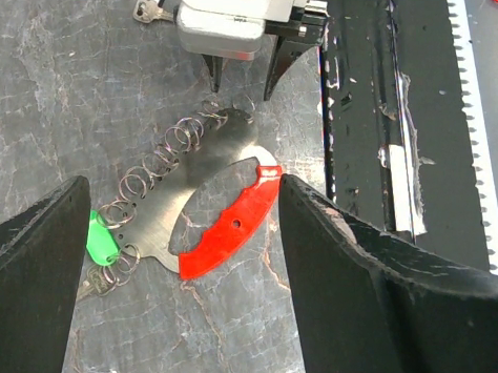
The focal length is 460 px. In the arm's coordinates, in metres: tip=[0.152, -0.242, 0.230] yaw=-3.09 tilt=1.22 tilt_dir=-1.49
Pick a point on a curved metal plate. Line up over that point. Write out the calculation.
Curved metal plate: pixel (204, 173)
Spot straight below the gripper: (212, 245)
Gap right in the picture: about -0.005 m
Gap up in the picture: about 0.057 m
Picture right, in the arm's axes = (cos(yaw), sin(yaw)) = (cos(-3.09), sin(-3.09)) = (-0.999, -0.052)
Picture up, in the arm's axes = (-sin(yaw), cos(yaw)) = (0.052, -0.999)
Move = gap right * picture right + gap up * picture up = -0.005 * (-0.999, -0.052) + 0.057 * (0.052, -0.999) = (0.008, -0.057) m
Target = tip + move = (0.152, -0.242) + (0.008, -0.057) = (0.160, -0.299) m
Distance to move = sqrt(0.008^2 + (-0.057)^2) = 0.058 m
Lined up to begin with (within 0.02 m)? 0.058 >= 0.02, so no
